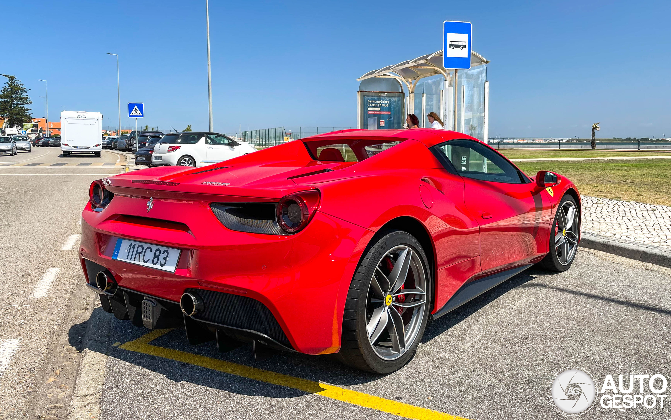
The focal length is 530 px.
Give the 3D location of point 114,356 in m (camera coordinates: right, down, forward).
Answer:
(-1.27, 0.84, 3.02)

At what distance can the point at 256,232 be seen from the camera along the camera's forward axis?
238 centimetres

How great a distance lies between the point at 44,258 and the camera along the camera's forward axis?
5461mm

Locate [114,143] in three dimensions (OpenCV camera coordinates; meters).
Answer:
(-22.32, -6.70, 52.97)

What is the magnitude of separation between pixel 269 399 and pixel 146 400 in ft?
1.92

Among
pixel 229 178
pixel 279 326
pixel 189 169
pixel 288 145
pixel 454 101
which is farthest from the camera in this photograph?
pixel 454 101

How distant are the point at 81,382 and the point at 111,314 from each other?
1094 mm

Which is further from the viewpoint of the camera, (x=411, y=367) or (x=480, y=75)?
(x=480, y=75)

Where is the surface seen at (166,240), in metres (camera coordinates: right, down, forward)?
(-0.82, 0.15, 2.55)

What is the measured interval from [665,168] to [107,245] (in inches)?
811

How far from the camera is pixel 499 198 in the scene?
12.3 ft

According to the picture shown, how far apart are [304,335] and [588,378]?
5.18 feet

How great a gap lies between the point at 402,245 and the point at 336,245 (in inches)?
20.5

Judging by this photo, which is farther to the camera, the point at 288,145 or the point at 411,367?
the point at 288,145

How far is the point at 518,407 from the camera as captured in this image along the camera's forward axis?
2482mm

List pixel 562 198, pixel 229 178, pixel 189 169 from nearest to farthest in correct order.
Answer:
pixel 229 178, pixel 189 169, pixel 562 198

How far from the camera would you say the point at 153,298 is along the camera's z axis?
2.66 meters

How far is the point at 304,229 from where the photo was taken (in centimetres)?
232

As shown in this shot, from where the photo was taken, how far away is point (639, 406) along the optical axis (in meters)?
2.53

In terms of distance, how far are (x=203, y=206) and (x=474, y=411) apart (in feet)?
5.23

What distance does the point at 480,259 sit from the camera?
346 centimetres

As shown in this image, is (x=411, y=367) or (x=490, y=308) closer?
(x=411, y=367)

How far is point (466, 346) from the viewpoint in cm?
322
